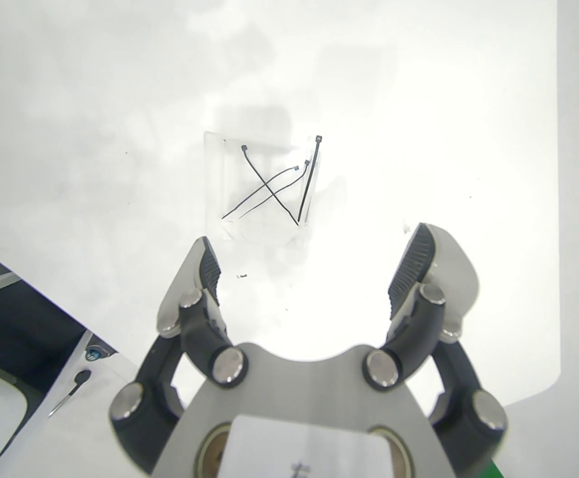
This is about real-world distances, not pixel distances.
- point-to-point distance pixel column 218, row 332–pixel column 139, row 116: 21.2 cm
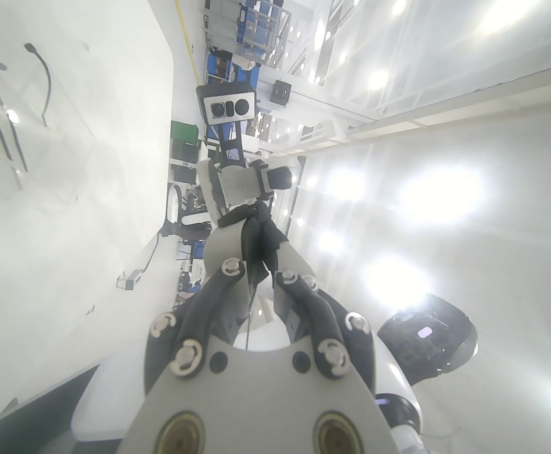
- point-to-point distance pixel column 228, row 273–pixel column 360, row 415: 6.4 cm
